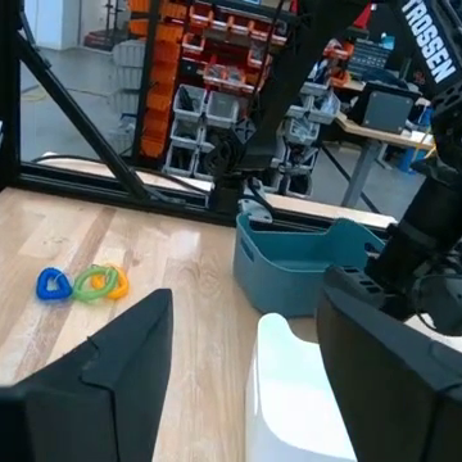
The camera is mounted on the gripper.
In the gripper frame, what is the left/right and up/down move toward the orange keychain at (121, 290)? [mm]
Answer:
Left by 107 mm and down by 180 mm
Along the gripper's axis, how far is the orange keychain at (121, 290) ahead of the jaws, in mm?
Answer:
Approx. 340 mm
